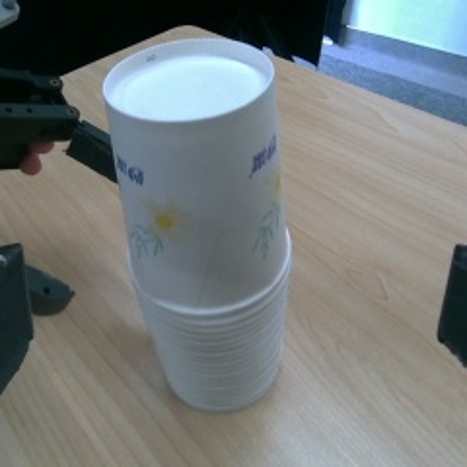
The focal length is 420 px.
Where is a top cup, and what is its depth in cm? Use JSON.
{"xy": [189, 90], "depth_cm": 12.8}
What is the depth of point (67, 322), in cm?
29.1
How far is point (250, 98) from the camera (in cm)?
12.0
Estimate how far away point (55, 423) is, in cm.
24.4
